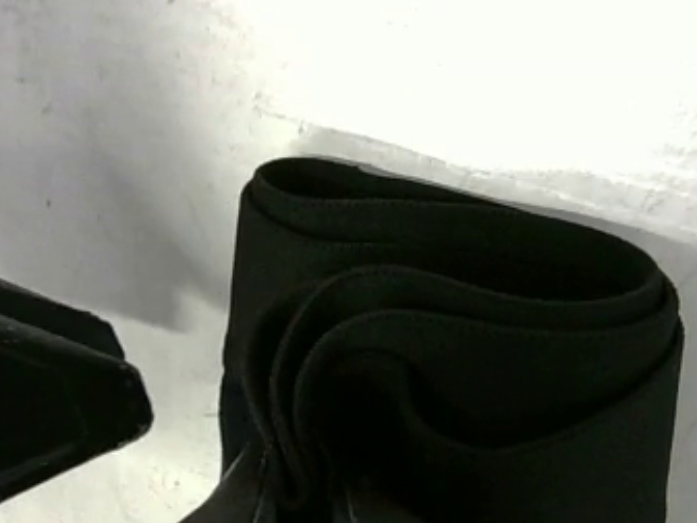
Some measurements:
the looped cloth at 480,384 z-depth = 12 cm
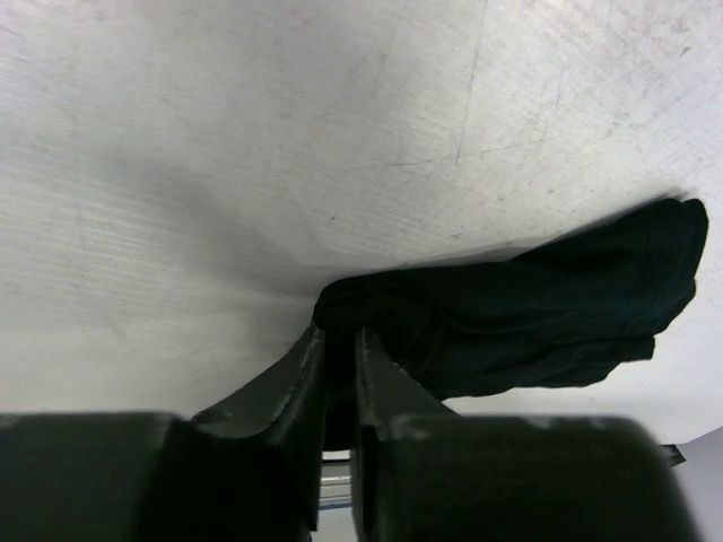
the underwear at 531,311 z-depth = 18 cm
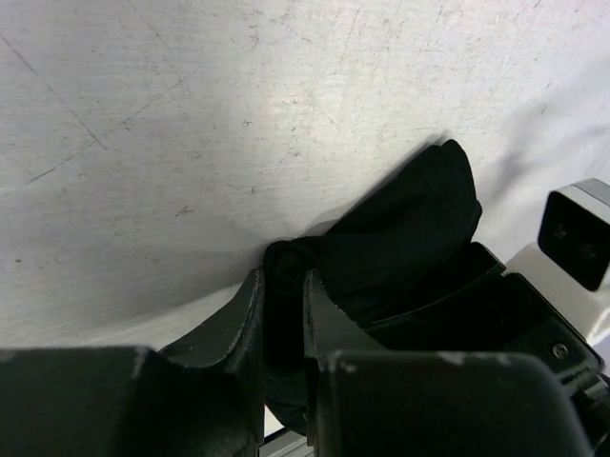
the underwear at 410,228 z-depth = 18 cm
